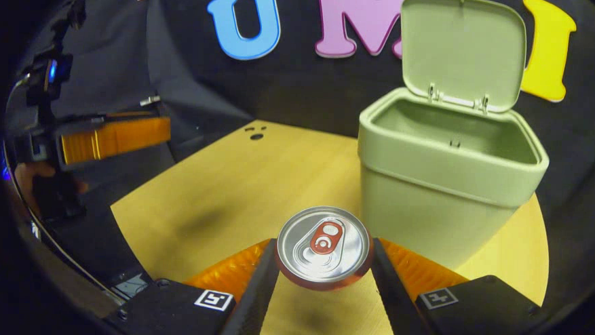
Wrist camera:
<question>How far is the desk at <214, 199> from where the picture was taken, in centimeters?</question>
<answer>Estimated at 53.1cm.</answer>
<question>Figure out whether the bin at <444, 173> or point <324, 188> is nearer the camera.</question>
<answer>Looks like the bin at <444, 173>.</answer>
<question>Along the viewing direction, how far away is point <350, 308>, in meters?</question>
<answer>The depth is 0.271m.</answer>
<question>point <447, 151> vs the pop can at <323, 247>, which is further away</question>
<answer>Point <447, 151> is farther.</answer>
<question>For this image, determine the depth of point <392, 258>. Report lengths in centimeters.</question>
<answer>Estimated at 11.3cm.</answer>
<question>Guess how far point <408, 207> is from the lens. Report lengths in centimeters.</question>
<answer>About 22.4cm from the camera.</answer>
